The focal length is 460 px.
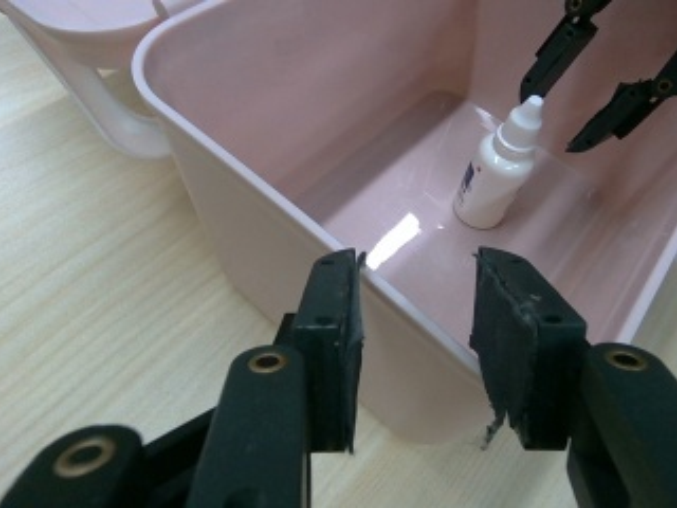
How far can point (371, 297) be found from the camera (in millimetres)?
100

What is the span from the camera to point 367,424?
0.209m

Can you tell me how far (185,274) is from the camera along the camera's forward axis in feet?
0.801

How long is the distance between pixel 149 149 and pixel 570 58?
0.200 metres

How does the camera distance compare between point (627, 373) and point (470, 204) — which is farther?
point (470, 204)

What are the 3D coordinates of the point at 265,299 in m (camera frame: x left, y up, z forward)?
(0.032, -0.020, 0.208)

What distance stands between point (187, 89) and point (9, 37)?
24.8 centimetres

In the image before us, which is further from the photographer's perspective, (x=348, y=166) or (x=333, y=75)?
(x=348, y=166)

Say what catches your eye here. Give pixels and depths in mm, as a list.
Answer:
- upright bottle [496, 170]: 222 mm

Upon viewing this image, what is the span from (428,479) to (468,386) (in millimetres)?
127

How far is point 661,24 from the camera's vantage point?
0.204 metres

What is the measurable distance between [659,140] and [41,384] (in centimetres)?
32.6

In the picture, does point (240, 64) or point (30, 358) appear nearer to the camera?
point (240, 64)

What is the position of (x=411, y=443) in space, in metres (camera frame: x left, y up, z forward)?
(-0.033, -0.084, 0.202)

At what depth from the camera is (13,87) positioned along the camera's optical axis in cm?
30.4

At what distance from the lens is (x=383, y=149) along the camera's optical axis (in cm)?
28.6

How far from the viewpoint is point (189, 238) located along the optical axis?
255mm

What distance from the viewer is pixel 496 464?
20.1 centimetres
